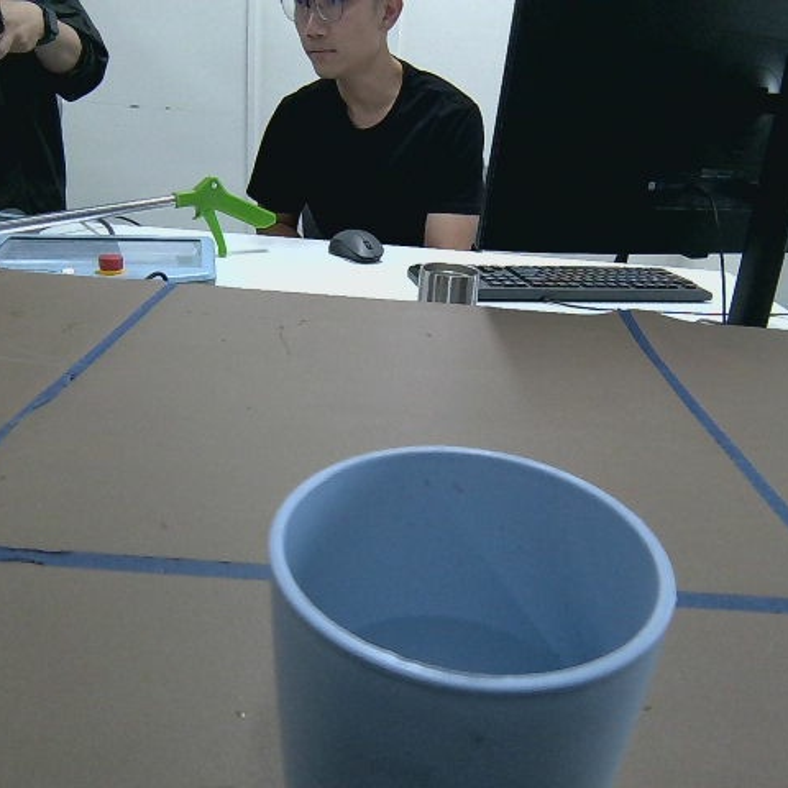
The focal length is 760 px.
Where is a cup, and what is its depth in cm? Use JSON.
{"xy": [473, 608], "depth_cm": 19.3}
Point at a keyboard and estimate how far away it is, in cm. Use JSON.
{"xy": [503, 283], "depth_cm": 109.9}
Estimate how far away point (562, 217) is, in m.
0.739
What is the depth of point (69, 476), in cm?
36.2
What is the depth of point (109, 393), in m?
0.453
